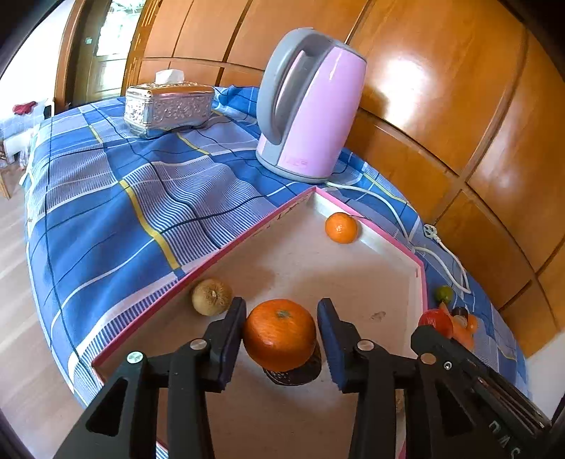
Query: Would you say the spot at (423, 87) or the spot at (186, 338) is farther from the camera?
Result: The spot at (423, 87).
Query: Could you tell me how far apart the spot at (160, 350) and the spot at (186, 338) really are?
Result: ~1.9 cm.
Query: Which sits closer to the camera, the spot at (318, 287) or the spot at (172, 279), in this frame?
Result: The spot at (172, 279).
